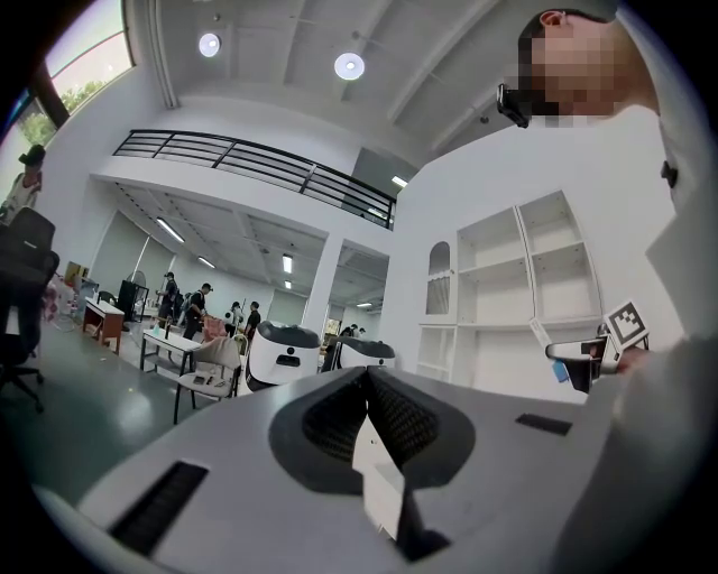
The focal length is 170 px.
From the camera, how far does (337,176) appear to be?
266.0 centimetres

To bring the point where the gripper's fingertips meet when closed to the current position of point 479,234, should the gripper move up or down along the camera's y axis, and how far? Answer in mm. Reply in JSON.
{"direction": "up", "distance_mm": 390}

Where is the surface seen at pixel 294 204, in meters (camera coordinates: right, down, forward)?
(-0.913, -1.066, 2.048)

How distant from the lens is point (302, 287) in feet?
16.838

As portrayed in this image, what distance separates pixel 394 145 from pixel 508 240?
3.743 m

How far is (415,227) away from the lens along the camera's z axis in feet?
6.812

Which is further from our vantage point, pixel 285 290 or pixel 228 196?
pixel 285 290

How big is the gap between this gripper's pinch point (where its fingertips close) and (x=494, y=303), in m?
1.140

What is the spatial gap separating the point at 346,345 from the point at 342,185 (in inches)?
98.29

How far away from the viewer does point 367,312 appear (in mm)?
5650

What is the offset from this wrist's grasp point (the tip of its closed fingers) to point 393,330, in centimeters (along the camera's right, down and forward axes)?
(34.9, 49.0, 183.5)

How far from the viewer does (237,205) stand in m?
1.799

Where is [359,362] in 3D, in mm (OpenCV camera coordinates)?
(-29, 665, 1356)

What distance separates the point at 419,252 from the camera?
188.1cm

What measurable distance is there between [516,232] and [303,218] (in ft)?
7.280

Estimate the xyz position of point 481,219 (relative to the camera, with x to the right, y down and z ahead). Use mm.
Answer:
(727, -400, 877)

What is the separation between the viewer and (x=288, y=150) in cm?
235.7

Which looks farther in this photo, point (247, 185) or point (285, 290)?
point (285, 290)

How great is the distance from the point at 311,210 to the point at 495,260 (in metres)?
2.140

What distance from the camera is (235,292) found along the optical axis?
4678 millimetres

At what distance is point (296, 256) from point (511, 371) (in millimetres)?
3792

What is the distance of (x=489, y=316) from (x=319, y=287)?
1747 millimetres

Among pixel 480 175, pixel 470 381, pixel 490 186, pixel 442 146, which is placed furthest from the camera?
pixel 442 146

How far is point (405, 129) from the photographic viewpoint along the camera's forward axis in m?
3.423

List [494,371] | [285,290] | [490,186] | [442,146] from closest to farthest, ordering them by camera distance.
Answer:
[494,371] < [490,186] < [442,146] < [285,290]

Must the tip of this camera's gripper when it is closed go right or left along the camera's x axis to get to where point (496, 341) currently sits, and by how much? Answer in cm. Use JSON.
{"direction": "right", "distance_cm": 82.2}

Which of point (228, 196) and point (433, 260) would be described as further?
point (228, 196)
